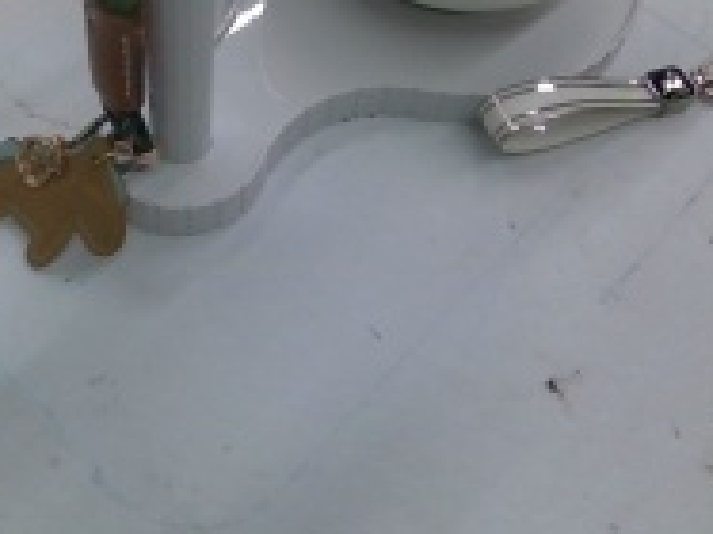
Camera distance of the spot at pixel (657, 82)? 32.4 cm
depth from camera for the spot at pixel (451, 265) 28.2 cm
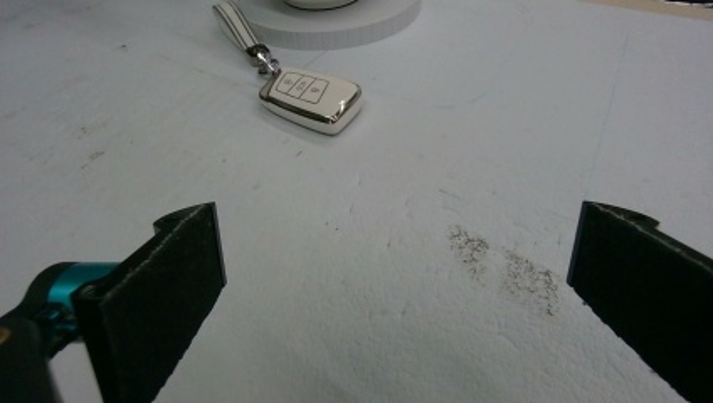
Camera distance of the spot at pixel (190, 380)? 13.6 cm
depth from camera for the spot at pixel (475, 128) 21.8 cm
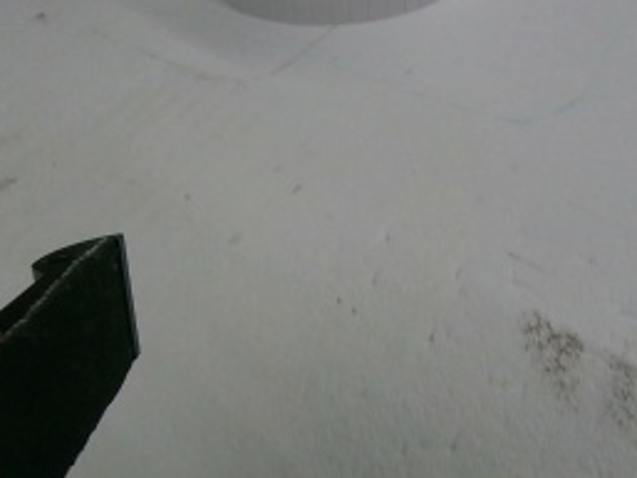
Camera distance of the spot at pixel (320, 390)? 16.1 cm
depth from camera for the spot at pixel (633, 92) 22.9 cm
